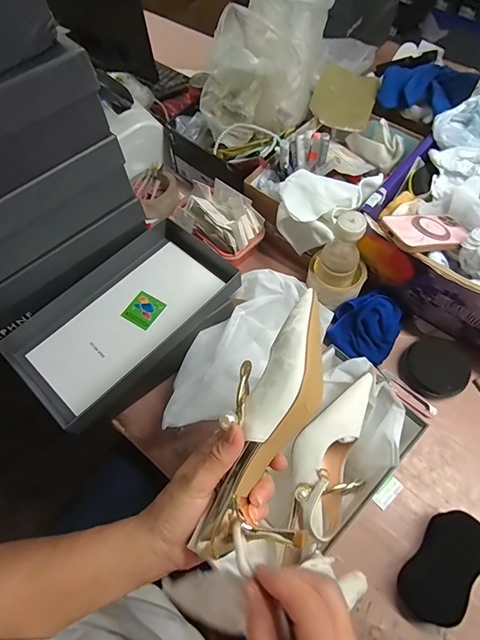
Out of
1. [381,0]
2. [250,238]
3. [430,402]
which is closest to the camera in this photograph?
[430,402]

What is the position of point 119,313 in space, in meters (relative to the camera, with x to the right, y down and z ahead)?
(-0.178, -0.009, 0.549)

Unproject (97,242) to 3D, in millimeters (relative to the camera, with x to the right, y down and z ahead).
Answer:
(-204, -111, 531)

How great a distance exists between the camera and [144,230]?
1.890 feet

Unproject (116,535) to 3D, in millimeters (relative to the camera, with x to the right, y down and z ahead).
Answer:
(-100, 175, 302)

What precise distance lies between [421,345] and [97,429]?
116.1 centimetres

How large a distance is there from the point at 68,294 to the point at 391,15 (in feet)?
3.715

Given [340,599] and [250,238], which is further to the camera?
[250,238]

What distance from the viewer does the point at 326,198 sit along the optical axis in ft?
1.840

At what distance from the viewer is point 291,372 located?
0.305m

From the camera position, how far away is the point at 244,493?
30.6 centimetres

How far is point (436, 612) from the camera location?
42.7 cm

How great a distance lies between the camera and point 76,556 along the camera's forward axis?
0.299 metres

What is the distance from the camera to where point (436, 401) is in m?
0.555

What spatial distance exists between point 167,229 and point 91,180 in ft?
0.503

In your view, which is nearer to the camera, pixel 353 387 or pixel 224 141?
pixel 353 387

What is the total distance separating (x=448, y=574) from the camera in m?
0.439

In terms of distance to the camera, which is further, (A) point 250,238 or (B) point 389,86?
(B) point 389,86

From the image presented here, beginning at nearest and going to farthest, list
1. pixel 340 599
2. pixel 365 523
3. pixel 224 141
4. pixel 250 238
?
pixel 340 599 < pixel 365 523 < pixel 250 238 < pixel 224 141

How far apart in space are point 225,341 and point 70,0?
75.8cm

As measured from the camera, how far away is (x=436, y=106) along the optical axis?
65.7 centimetres

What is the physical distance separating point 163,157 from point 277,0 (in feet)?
1.087

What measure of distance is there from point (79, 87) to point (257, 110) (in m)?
0.349
